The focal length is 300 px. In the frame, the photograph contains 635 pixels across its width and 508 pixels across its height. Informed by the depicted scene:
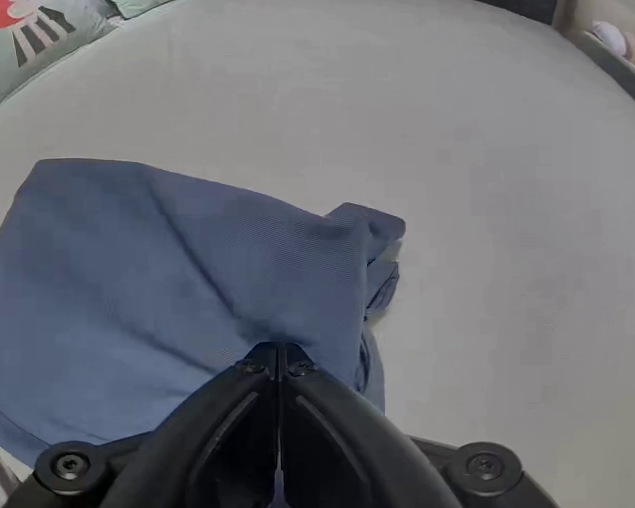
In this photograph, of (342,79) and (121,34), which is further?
(121,34)

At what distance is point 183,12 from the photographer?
0.523m

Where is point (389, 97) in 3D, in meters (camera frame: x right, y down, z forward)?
(0.072, -0.145, 0.249)

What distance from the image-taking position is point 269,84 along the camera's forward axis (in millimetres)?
262

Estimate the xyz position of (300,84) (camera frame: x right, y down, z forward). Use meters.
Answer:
(-0.014, -0.168, 0.261)

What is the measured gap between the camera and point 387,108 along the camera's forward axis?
9.39 inches

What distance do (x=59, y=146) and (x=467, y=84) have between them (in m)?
0.465

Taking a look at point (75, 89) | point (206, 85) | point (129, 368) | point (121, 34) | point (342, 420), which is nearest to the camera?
point (342, 420)

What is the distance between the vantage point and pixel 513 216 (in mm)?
176

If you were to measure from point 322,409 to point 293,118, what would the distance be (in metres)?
0.217

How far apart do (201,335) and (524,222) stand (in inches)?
8.21

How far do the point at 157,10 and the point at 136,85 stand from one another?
0.672 metres

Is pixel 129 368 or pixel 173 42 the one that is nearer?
pixel 129 368

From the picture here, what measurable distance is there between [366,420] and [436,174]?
0.568ft

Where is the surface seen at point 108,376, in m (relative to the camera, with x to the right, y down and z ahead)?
(-0.098, 0.063, 0.112)

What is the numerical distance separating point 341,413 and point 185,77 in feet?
1.177

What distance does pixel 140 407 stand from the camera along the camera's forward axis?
10.9 centimetres

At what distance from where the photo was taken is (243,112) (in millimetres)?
233

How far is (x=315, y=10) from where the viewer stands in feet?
1.478

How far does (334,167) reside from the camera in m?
0.194

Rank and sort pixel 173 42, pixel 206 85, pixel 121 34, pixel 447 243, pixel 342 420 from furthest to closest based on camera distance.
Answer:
pixel 121 34, pixel 173 42, pixel 206 85, pixel 447 243, pixel 342 420

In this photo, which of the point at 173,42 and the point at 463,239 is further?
the point at 173,42

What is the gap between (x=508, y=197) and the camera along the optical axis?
0.608ft
